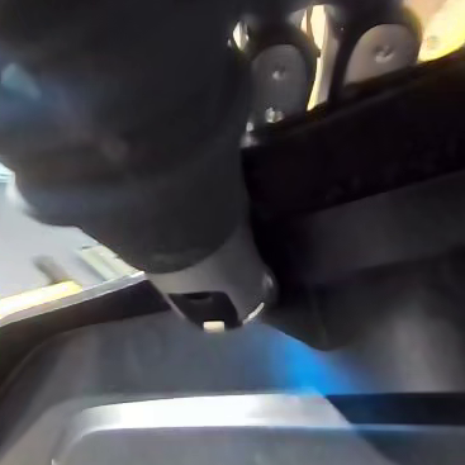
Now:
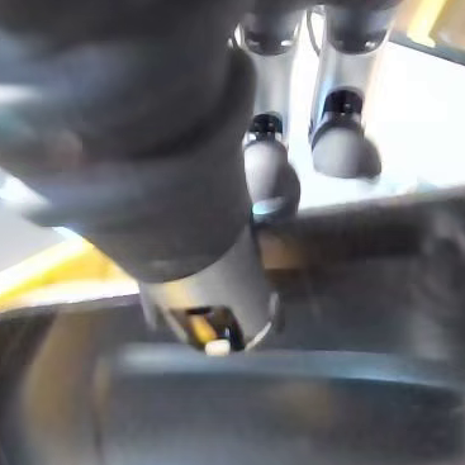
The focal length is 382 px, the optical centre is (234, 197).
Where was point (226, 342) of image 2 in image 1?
on the gripper
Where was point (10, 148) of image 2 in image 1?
on the gripper
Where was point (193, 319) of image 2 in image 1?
on the gripper
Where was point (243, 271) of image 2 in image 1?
on the gripper
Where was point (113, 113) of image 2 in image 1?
on the gripper
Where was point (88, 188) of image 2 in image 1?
moved
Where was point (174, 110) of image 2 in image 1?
on the gripper
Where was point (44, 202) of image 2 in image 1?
on the gripper
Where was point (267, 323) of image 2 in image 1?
on the gripper
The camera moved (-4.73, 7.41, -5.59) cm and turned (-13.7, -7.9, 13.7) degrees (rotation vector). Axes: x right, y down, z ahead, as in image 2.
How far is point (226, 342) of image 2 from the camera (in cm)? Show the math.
In image 1: it moves with the camera, so can't triangulate
Depth by eye ≈ 9.5 cm
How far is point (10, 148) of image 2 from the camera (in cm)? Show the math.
In image 1: it moves with the camera, so can't triangulate
Depth by eye ≈ 5.3 cm
